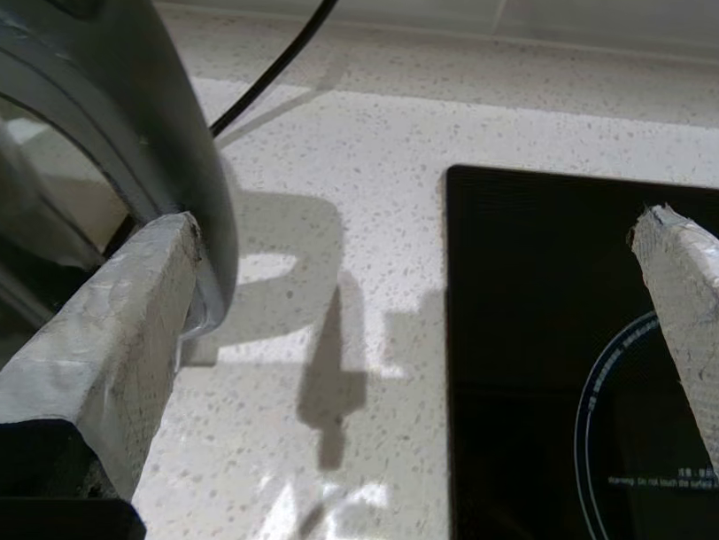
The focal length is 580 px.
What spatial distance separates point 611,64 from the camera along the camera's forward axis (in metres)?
0.359

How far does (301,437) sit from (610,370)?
0.574 ft

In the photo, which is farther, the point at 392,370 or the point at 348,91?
the point at 348,91

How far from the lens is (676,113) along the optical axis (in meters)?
0.388

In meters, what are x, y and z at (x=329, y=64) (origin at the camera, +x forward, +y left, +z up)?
(0.353, 0.018, 0.127)

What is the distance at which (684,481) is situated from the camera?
300 millimetres

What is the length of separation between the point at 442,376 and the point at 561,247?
0.381 ft

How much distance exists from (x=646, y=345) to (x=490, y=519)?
0.450 feet

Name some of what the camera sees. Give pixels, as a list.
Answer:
- handle (154, 145)

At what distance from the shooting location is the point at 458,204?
36.1 centimetres

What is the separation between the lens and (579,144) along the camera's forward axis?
388 millimetres

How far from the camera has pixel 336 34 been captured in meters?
0.335

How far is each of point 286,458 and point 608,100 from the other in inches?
11.99

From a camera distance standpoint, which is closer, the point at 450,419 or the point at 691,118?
the point at 450,419

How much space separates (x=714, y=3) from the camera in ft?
1.059

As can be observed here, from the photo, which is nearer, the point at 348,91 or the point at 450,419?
the point at 450,419

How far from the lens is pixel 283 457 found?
291 millimetres

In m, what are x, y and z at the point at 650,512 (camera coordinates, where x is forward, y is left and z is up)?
(0.291, -0.148, -0.123)
